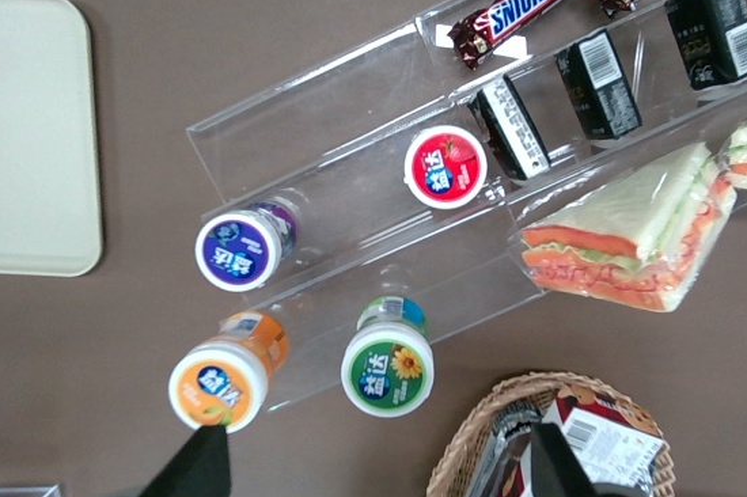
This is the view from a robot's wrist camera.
Treated as a south-up map, would the red-lidded bottle near (x=448, y=167) lie to the south of the blue-lidded bottle near (x=239, y=249)?
yes
Suppose the wrapped sandwich gets towed away from the orange-lidded bottle near (x=219, y=387). Which side of the wrapped sandwich is at the front, right or left?
right
If the red-lidded bottle near (x=448, y=167) slid steadily leftward across the picture while the orange-lidded bottle near (x=219, y=387) stayed put, would their side-to-side gap shrink at first?
yes
Reading the objects left to right like words in a sentence, does the wrapped sandwich come before or after the red-lidded bottle near (x=448, y=167)?
after
